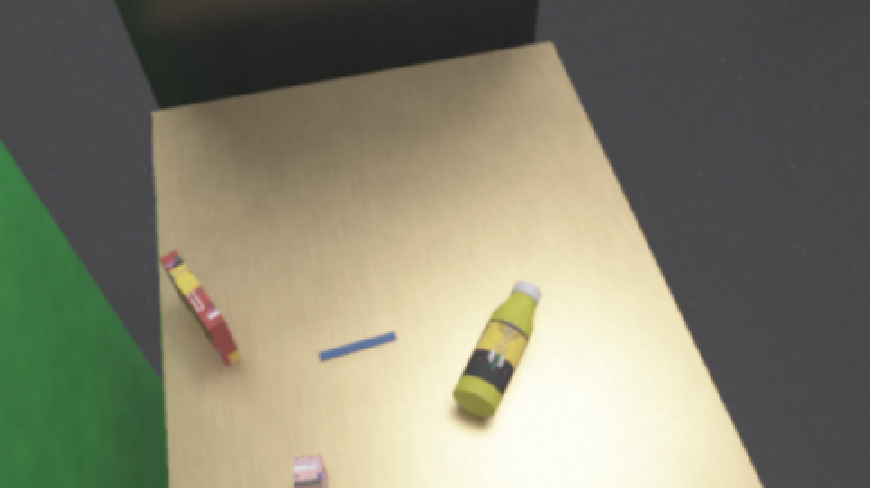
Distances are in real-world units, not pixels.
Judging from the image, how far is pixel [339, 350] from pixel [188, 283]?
Approx. 15.8 centimetres.
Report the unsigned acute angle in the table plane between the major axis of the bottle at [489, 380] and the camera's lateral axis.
Approx. 64°.
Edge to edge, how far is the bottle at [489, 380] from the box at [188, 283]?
Approx. 21.2 centimetres.
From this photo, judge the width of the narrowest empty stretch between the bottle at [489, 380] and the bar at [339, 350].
Approx. 7.9 centimetres.
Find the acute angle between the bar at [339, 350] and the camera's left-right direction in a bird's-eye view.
Approx. 17°.
